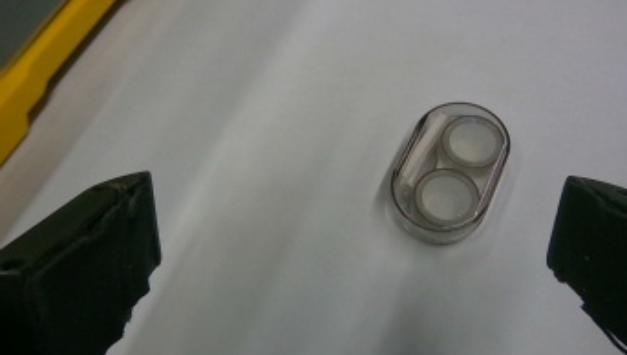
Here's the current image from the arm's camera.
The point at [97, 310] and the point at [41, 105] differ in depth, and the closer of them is the point at [97, 310].
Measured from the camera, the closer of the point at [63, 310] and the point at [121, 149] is the point at [63, 310].
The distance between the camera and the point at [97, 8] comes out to 0.254 metres.
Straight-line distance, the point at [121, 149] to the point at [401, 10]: 0.179 metres.
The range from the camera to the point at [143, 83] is 0.237 metres.
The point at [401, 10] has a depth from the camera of 0.231 metres.
